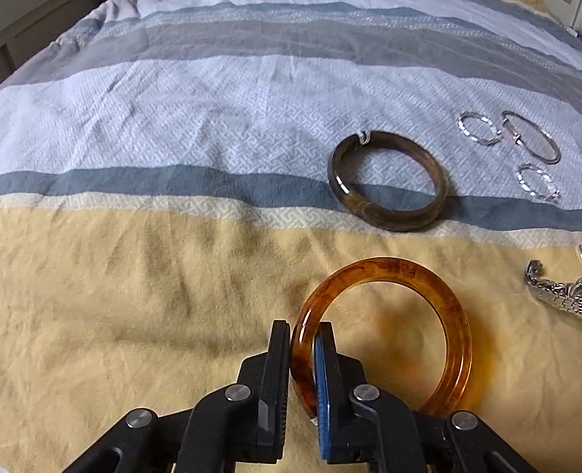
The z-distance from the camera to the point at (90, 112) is 9.2 inches.
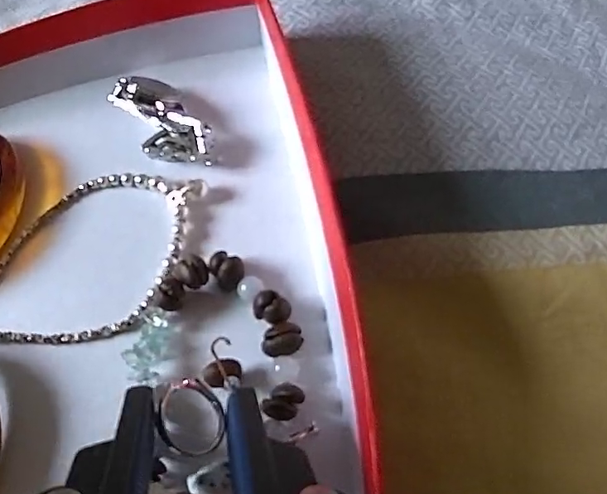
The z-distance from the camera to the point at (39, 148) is 7.2 inches.
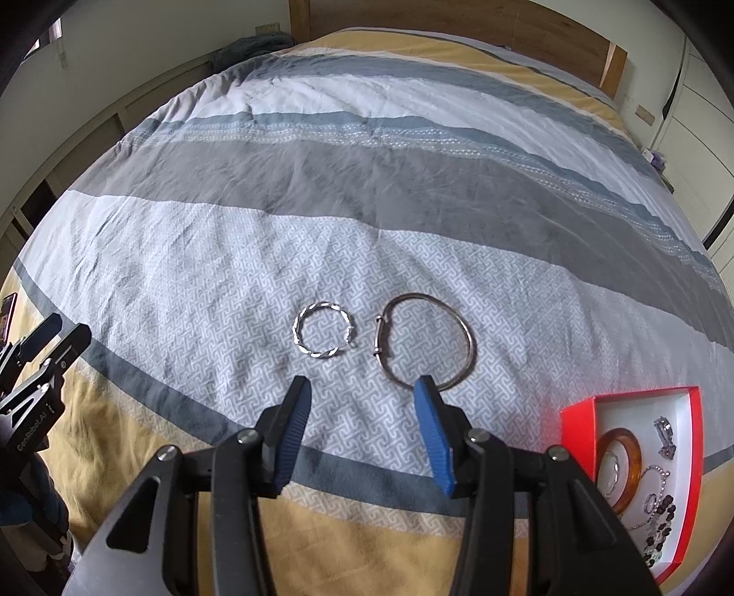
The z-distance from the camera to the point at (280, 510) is 5.1 inches.
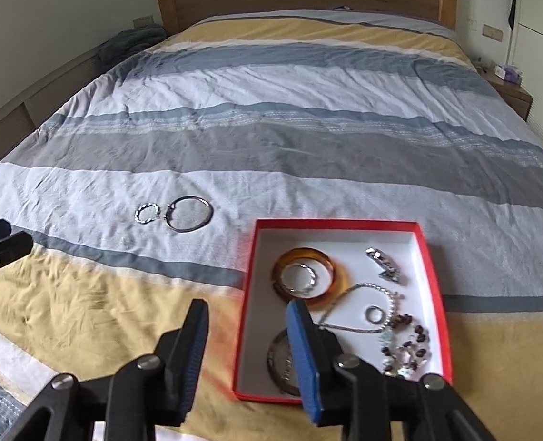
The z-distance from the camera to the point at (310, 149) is 19.8 inches.
